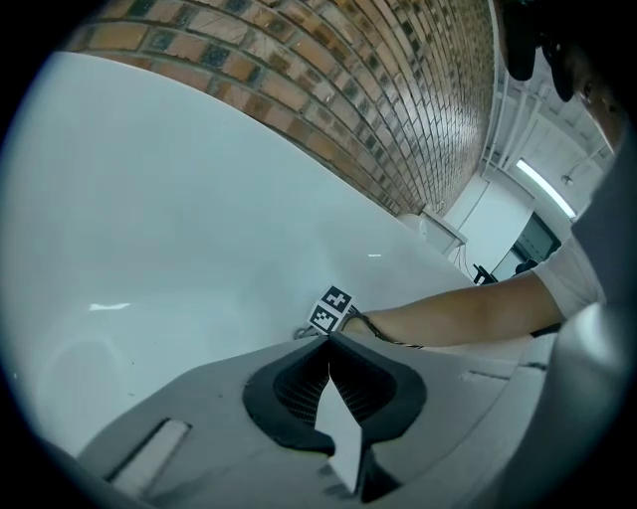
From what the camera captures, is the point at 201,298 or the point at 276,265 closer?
the point at 201,298

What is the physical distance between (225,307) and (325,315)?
0.25 m

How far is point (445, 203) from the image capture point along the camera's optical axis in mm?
1651

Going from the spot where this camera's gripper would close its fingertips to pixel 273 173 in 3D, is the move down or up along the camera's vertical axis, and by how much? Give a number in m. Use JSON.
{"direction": "up", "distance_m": 0.230}

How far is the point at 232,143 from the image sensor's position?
206 mm

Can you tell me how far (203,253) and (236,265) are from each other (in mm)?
90

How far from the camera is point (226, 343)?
0.925ft

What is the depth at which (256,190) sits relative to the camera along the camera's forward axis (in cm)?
28.7

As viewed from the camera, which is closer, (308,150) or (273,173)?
(273,173)

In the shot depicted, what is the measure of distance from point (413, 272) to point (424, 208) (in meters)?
1.13

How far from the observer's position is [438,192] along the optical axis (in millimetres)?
1181

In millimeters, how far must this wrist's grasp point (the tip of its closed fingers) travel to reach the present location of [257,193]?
300

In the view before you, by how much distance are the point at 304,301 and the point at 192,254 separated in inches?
13.96

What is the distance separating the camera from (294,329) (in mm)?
418

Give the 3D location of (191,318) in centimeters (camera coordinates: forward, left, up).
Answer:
(25.4, 28.6, -13.8)

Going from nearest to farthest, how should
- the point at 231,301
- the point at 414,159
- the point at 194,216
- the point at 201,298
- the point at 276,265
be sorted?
the point at 194,216
the point at 201,298
the point at 231,301
the point at 276,265
the point at 414,159

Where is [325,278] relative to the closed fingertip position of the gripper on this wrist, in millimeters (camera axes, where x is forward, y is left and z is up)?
(413, -6, -27)

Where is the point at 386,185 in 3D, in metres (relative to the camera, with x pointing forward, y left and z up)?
(0.655, -0.313, 0.342)

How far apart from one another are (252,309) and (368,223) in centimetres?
43.9

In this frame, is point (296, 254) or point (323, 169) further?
point (296, 254)

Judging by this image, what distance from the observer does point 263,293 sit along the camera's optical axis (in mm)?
416

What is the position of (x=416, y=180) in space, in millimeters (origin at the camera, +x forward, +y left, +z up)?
(783, -585, 469)

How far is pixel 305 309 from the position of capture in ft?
1.59

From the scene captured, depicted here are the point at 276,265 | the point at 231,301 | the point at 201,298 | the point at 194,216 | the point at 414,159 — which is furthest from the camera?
the point at 414,159

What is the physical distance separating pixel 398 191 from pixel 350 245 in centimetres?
53.3

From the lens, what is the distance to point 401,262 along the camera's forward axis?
442 mm

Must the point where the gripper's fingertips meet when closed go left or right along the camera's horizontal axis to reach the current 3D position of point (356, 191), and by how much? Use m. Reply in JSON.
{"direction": "right", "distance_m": 0.101}
